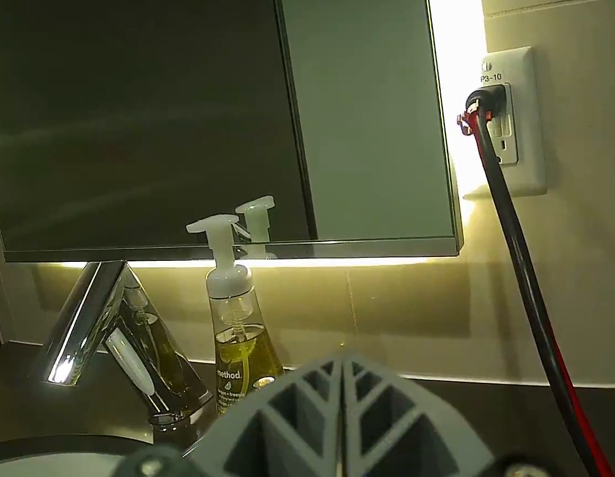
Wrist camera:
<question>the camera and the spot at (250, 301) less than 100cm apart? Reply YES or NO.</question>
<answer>YES</answer>
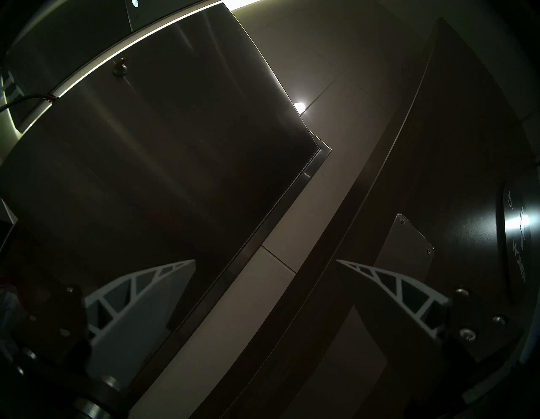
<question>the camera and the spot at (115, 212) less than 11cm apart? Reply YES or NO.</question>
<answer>NO</answer>
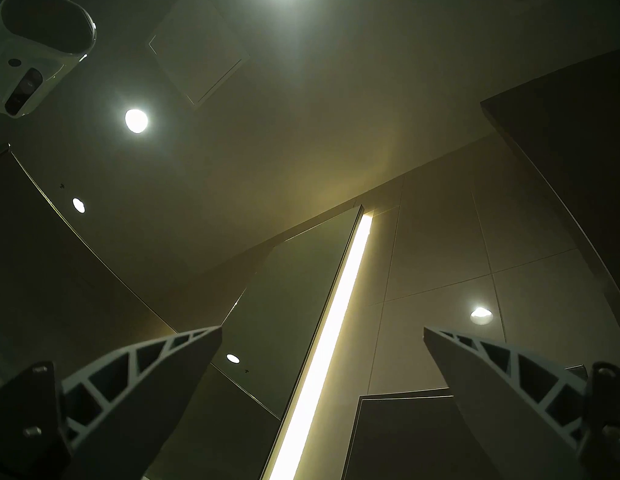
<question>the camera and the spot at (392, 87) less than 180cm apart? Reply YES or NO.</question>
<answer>YES</answer>
